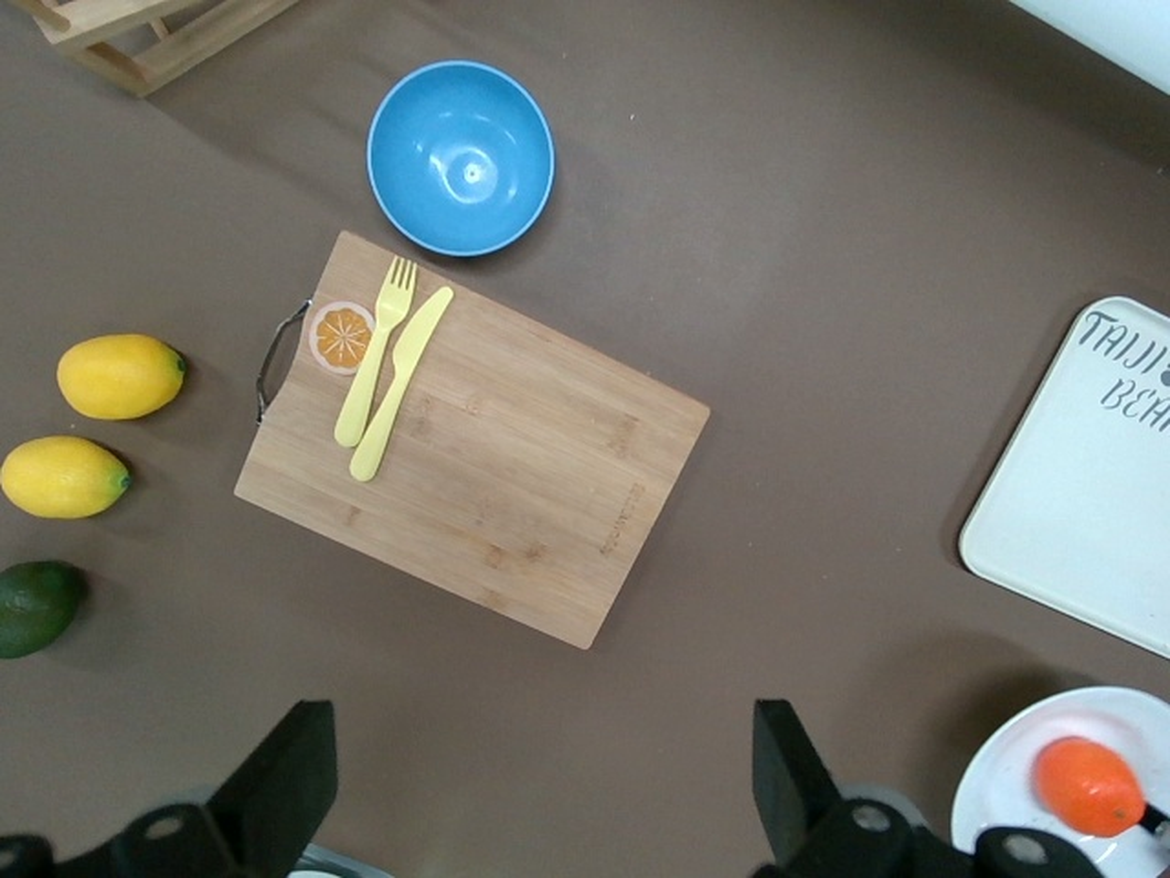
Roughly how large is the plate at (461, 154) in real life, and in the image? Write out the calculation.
Real span ≈ 13.3 cm
Edge pixels: (460, 61), (460, 255)
Apparent span = 255 − 61 = 194 px
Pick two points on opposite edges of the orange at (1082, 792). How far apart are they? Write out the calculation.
Real span ≈ 7.7 cm
Edge pixels: (1058, 817), (1120, 755)
Apparent span = √((1120 − 1058)² + (817 − 755)²) = 88 px
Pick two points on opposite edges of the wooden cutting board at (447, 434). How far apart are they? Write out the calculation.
Real span ≈ 32.0 cm
Edge pixels: (293, 364), (649, 526)
Apparent span = √((649 − 293)² + (526 − 364)²) = 391 px
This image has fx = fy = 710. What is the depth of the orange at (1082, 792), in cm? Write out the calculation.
Depth = focal length × real span / apparent span = 710 × 7.7 / 88 = 62.1 cm
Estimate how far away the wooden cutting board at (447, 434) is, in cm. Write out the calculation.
Depth = focal length × real span / apparent span = 710 × 32.0 / 391 = 58.1 cm
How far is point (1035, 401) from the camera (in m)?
0.609
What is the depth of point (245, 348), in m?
0.574
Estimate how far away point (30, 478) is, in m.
0.532
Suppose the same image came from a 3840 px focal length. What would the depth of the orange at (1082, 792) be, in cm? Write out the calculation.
Depth = focal length × real span / apparent span = 3840 × 7.7 / 88 = 336.0 cm
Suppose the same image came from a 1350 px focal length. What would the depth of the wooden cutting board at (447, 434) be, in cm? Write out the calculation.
Depth = focal length × real span / apparent span = 1350 × 32.0 / 391 = 110.5 cm
